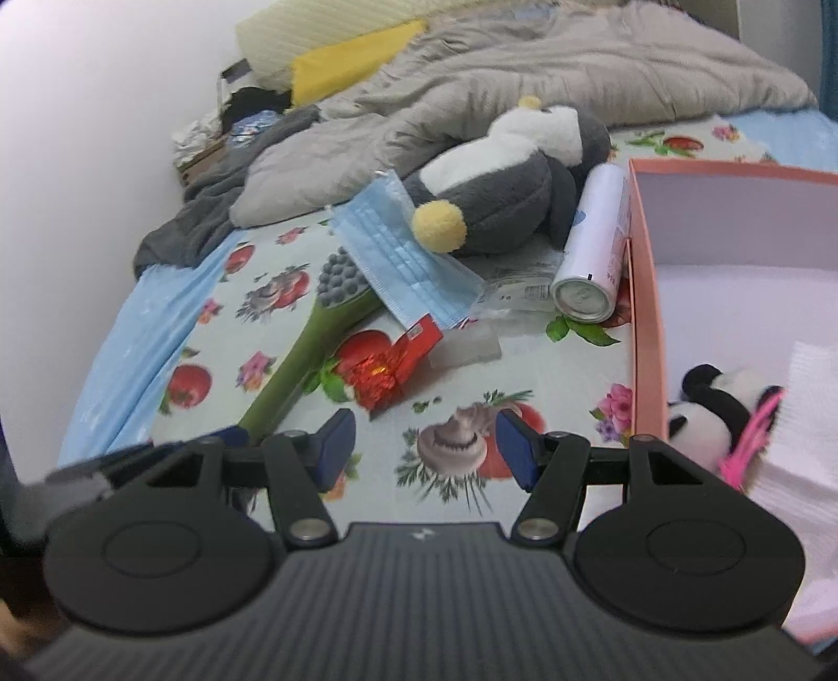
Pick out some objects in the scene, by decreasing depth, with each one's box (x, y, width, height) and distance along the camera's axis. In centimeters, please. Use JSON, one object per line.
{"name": "white cloth", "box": [172, 111, 49, 55], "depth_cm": 146.6}
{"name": "yellow pillow", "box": [292, 19, 135, 87], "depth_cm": 137.5}
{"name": "gray blanket", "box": [133, 105, 185, 174], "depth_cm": 77.5}
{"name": "gray blanket", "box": [230, 2, 584, 225], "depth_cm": 47.7}
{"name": "green massage hammer", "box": [239, 247, 143, 196], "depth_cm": 40.5}
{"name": "blue face mask", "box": [331, 171, 153, 159], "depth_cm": 40.1}
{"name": "clear plastic package", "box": [428, 321, 73, 48], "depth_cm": 35.1}
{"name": "clear plastic package", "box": [463, 234, 101, 86], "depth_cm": 34.9}
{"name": "red candy wrapper", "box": [345, 315, 97, 97], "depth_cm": 34.0}
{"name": "gray penguin plush toy", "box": [404, 96, 206, 160], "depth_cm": 33.2}
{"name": "white cylindrical can", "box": [550, 163, 79, 160], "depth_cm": 30.8}
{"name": "panda plush toy", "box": [669, 364, 113, 109], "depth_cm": 18.5}

